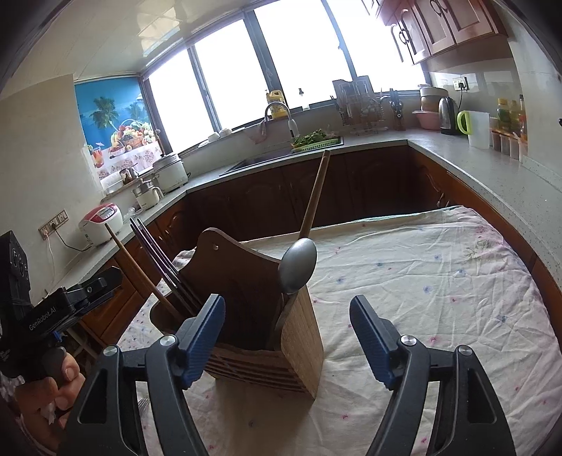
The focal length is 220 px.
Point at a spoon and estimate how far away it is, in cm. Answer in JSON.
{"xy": [297, 265], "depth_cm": 13.3}
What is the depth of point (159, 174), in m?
1.539
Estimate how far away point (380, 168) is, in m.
1.023
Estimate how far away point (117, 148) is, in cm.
138.5
